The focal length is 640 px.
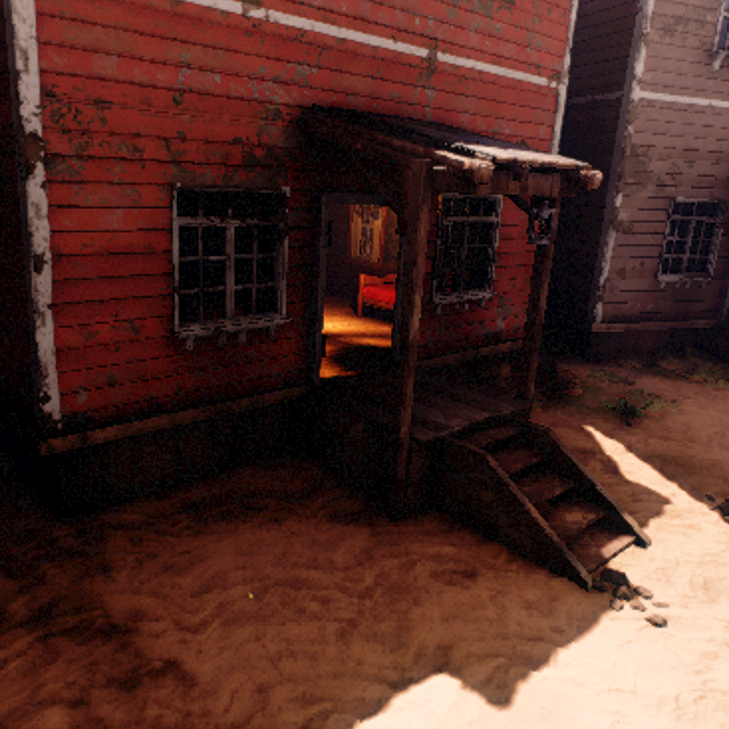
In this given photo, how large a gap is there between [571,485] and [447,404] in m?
1.58

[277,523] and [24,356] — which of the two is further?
[277,523]

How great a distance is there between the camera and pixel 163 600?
16.9 feet

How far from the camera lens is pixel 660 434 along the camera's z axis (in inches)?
356

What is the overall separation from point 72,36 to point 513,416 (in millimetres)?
5859

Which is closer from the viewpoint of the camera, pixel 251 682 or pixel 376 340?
pixel 251 682

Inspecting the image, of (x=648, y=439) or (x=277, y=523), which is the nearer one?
(x=277, y=523)

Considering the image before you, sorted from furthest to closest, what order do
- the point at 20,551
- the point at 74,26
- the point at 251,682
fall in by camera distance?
1. the point at 20,551
2. the point at 74,26
3. the point at 251,682

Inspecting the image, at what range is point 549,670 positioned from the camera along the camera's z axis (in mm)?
4790

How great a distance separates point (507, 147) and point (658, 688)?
5.00 metres

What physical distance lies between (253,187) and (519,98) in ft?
15.9

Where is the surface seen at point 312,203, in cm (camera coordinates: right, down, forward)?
(-62, -185, 723)

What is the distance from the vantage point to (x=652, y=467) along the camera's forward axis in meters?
8.16

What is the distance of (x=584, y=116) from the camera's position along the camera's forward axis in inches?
474

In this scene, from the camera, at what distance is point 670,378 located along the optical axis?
11.8 m

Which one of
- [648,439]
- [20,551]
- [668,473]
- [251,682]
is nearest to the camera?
[251,682]

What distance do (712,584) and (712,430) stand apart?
12.7ft

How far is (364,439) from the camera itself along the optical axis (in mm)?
7024

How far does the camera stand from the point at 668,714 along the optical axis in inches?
178

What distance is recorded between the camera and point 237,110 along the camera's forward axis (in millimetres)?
6300

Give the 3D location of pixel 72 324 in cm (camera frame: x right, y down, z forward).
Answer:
(-270, -37, 564)

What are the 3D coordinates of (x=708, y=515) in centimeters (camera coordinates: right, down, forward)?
(374, 166, 734)

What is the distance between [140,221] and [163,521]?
2.98 m
